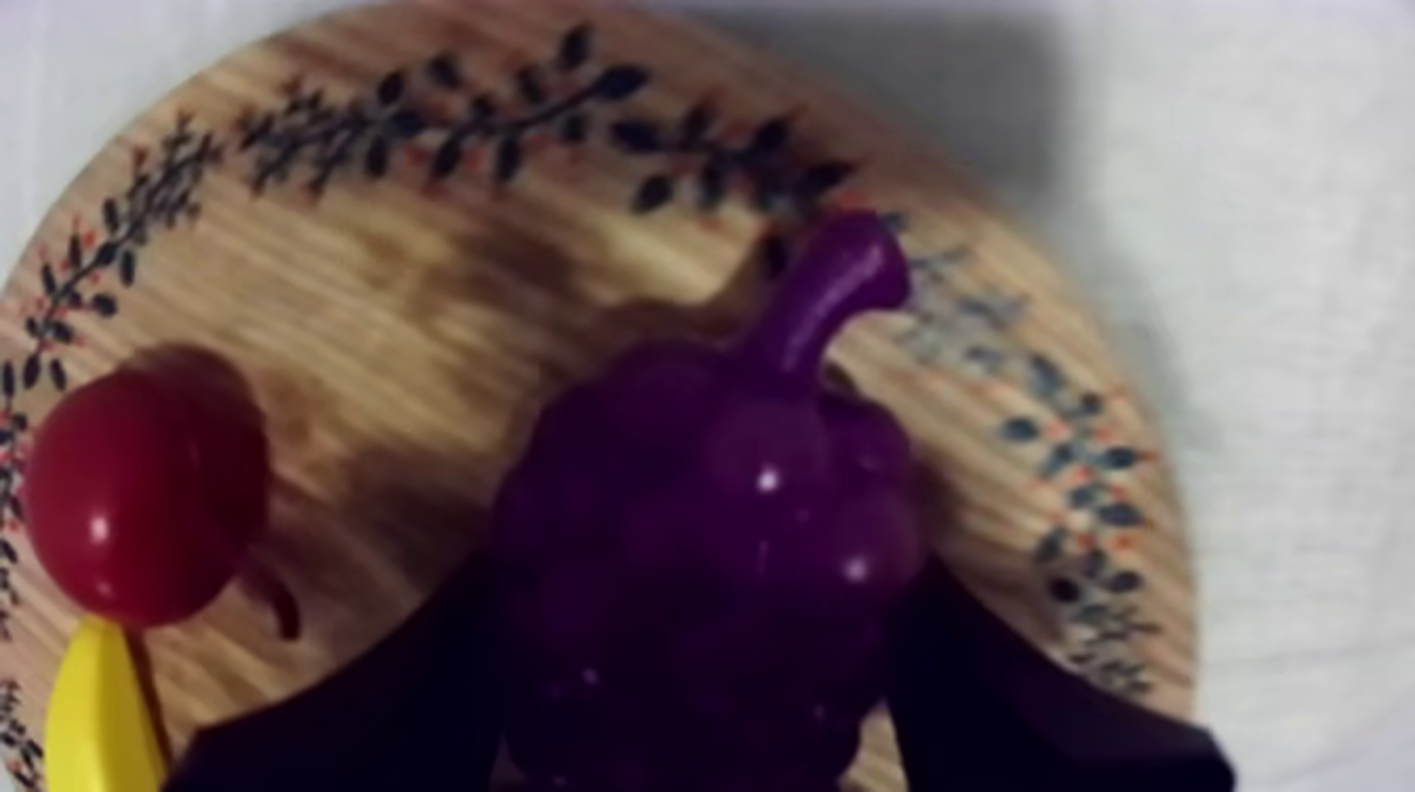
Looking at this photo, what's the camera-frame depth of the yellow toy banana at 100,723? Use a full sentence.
The picture puts the yellow toy banana at 100,723 at a depth of 130mm.
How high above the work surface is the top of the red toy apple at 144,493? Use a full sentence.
The top of the red toy apple at 144,493 is 45mm above the work surface.
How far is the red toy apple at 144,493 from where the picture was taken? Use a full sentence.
Judging by eye, the red toy apple at 144,493 is 106mm from the camera.
